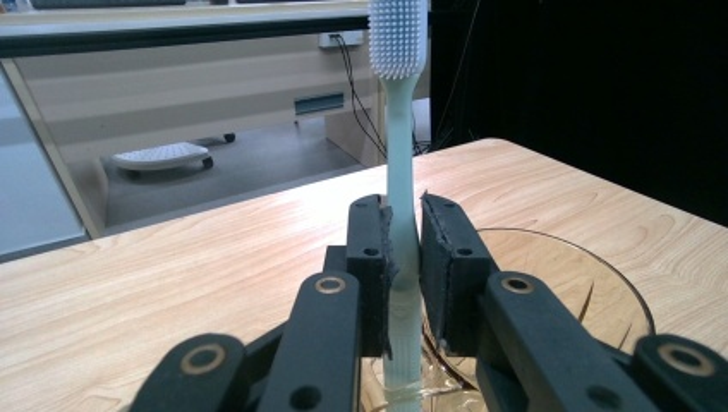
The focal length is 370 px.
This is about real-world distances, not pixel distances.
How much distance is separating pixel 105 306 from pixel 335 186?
0.239 m

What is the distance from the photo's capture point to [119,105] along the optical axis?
119.3 centimetres

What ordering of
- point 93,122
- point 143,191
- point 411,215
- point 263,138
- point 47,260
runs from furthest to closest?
point 263,138 → point 143,191 → point 93,122 → point 47,260 → point 411,215

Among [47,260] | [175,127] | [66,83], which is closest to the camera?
[47,260]

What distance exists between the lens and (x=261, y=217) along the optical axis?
36.9 centimetres

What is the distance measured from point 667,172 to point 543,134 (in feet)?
1.308

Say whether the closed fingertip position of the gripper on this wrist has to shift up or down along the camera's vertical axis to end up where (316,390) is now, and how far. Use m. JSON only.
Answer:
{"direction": "down", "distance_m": 0.017}

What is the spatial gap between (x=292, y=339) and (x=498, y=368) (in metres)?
0.041

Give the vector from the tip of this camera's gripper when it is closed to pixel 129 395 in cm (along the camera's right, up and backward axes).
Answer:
(-14.3, -10.0, -9.6)

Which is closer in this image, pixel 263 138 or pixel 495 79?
pixel 495 79

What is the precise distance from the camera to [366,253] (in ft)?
0.265

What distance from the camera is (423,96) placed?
5.473 feet

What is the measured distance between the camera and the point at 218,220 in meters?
0.364

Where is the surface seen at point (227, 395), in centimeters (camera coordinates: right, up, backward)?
(-1.9, -2.6, -5.1)

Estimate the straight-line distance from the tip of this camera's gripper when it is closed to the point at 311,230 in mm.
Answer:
242

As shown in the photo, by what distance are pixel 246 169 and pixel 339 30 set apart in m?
1.001

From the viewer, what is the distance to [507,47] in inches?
51.49

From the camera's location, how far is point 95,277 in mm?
296

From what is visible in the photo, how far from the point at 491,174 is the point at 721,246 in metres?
0.211

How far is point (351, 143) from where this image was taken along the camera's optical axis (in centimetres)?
193.2

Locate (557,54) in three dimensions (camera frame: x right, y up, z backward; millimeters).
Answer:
(604, 477, -1159)

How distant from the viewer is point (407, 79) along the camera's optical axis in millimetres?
96

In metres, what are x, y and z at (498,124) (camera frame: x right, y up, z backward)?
(0.520, 0.316, -1.439)

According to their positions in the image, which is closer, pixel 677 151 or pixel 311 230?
pixel 311 230

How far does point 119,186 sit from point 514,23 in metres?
1.821

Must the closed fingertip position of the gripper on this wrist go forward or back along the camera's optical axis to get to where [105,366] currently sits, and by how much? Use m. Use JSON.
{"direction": "forward", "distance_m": 0.112}

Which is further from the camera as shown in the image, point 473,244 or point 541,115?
point 541,115
